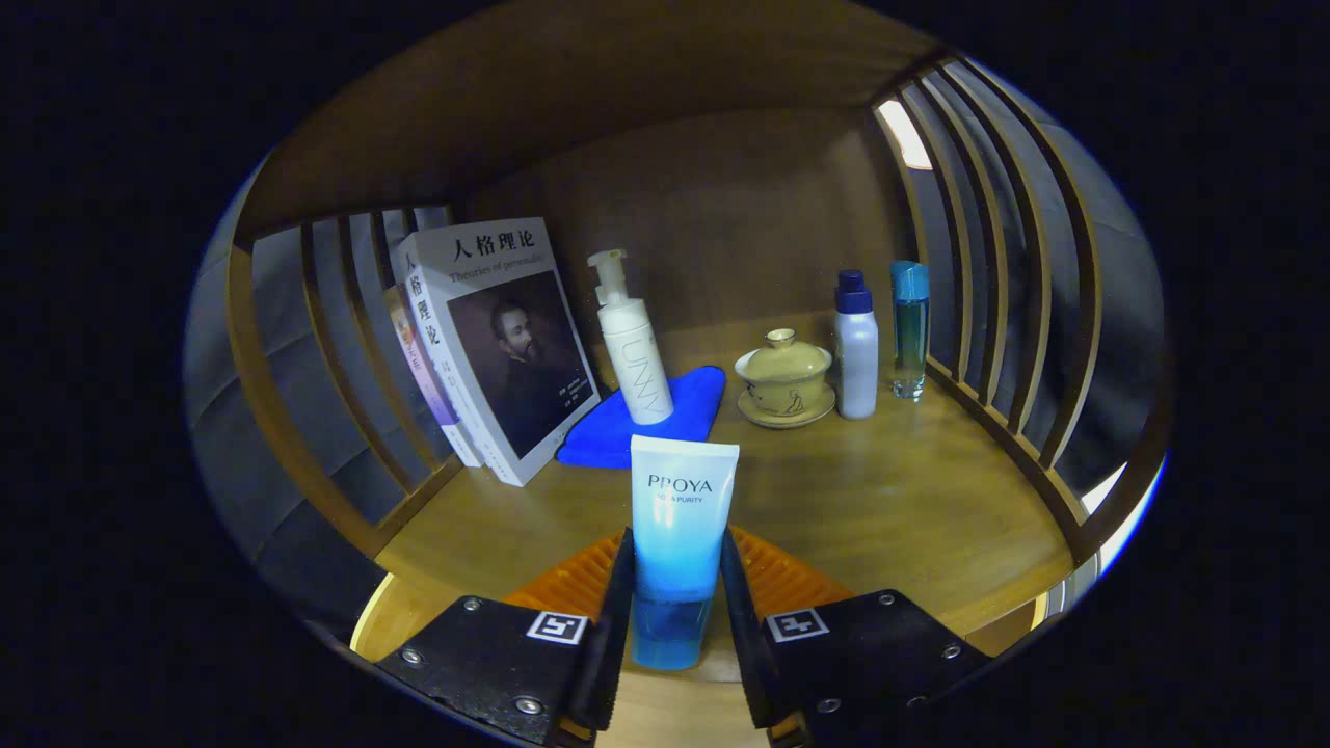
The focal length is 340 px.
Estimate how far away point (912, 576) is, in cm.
11.1
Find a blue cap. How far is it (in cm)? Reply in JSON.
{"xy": [854, 299], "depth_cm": 21.2}
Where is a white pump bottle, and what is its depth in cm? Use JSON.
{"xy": [632, 348], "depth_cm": 29.0}
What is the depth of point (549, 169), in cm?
30.4
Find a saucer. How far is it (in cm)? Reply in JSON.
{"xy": [788, 422], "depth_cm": 25.3}
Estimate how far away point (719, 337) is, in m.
0.367
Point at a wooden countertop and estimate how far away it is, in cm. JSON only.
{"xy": [894, 509], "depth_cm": 15.7}
